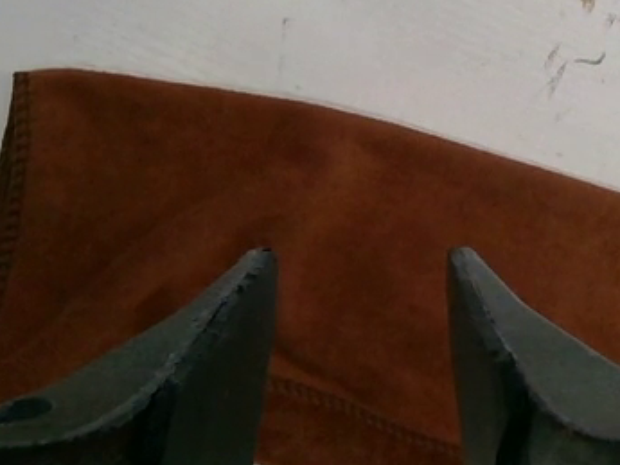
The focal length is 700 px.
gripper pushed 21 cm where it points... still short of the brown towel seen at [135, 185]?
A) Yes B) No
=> B)
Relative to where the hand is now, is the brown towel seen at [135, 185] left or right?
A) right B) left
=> B)
